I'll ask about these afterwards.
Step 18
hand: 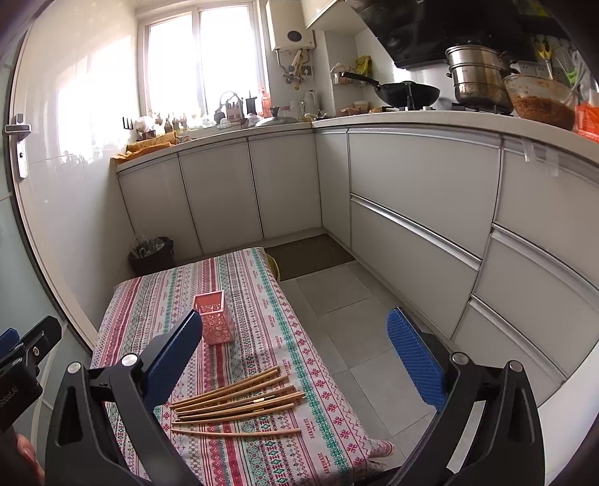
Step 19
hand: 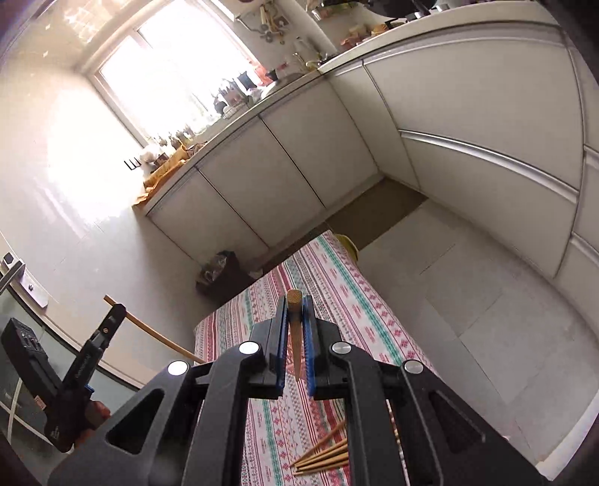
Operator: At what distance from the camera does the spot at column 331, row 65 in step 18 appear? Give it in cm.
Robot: 125.5 centimeters.
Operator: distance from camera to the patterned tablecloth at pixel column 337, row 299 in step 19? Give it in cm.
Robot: 53.7 centimeters.
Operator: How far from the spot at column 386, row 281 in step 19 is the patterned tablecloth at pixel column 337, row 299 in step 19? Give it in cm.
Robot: 39.9 centimeters.
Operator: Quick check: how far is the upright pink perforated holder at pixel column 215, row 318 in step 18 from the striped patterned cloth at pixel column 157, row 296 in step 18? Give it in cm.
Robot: 34.3 centimeters.
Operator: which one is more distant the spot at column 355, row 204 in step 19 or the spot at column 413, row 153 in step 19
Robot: The spot at column 355, row 204 in step 19.
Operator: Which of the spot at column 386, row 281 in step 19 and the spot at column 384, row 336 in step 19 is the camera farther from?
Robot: The spot at column 386, row 281 in step 19.
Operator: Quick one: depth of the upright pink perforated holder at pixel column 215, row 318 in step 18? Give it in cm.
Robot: 43.8 centimeters.
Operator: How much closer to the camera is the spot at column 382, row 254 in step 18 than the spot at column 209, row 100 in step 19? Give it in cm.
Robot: 42.7 centimeters.
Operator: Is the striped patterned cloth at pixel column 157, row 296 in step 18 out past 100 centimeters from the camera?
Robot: No.
